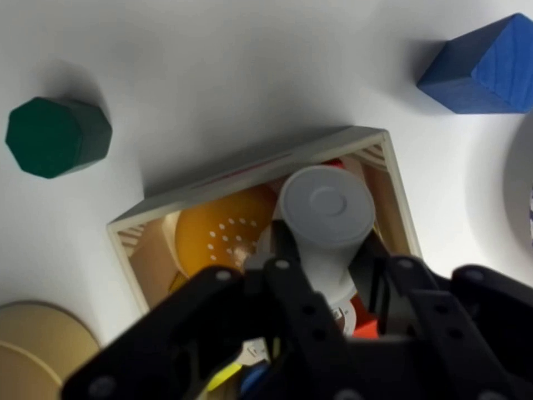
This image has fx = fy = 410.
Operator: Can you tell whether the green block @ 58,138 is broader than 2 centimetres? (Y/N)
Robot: Y
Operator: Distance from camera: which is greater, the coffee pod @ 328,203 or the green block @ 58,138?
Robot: The green block
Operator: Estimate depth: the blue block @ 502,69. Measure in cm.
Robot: 16.6 centimetres
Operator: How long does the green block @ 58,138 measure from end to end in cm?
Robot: 5.3 centimetres
